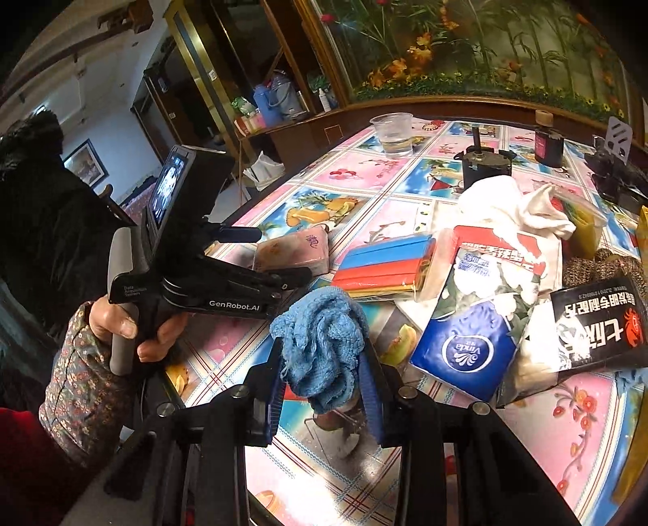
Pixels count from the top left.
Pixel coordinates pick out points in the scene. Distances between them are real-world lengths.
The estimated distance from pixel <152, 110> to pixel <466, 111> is 4716 mm.
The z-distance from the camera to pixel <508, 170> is 181 mm.
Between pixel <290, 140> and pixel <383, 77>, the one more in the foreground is pixel <383, 77>.
